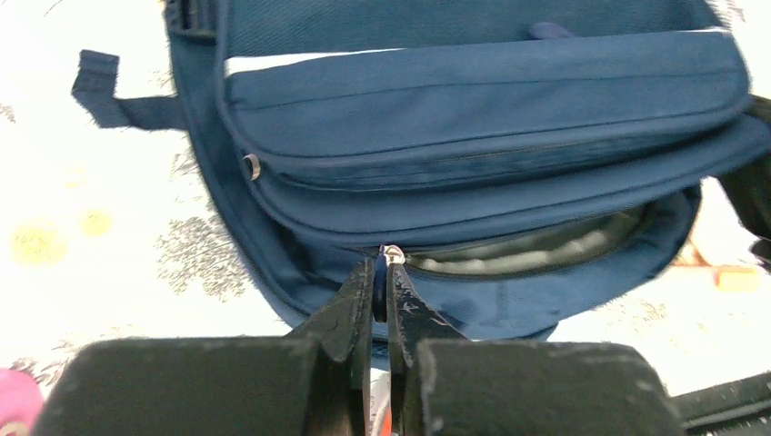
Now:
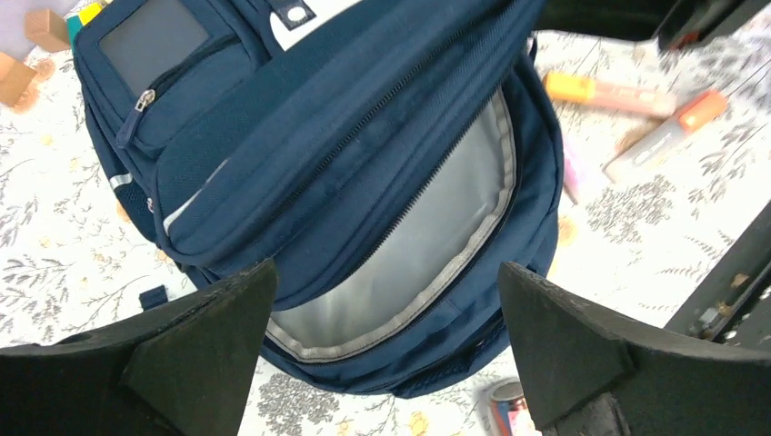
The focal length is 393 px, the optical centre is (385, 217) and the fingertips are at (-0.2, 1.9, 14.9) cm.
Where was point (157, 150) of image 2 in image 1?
out of view
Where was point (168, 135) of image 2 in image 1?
out of view
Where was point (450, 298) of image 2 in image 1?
[504, 286]
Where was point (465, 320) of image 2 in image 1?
[494, 325]
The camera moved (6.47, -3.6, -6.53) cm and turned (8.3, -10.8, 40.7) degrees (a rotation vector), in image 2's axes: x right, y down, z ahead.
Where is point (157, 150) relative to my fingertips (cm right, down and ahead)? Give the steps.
Same point in image 1: out of view, so can't triangulate
Depth ≈ 30.8 cm
Right of the camera = (x - centre x) × depth / focal length = (157 - 385) × 30.8 / 393 = -17.9 cm
Down from the camera = (y - centre y) × depth / focal length = (150 - 217) × 30.8 / 393 = -5.3 cm
Offset = (right, down, depth) - fingertips = (-17.9, -5.3, 30.8) - (-0.2, 1.9, 14.9) = (-17.7, -7.2, 15.9) cm
Would closing now pinch that exact spot? no
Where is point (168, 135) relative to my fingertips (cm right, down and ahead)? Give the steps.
Same point in image 1: out of view, so can't triangulate
Depth ≈ 30.4 cm
Right of the camera = (x - centre x) × depth / focal length = (168 - 385) × 30.4 / 393 = -16.8 cm
Down from the camera = (y - centre y) × depth / focal length = (135 - 217) × 30.4 / 393 = -6.3 cm
Offset = (right, down, depth) - fingertips = (-16.8, -6.3, 30.4) - (-0.2, 1.9, 14.9) = (-16.6, -8.2, 15.5) cm
Would closing now pinch that exact spot? no
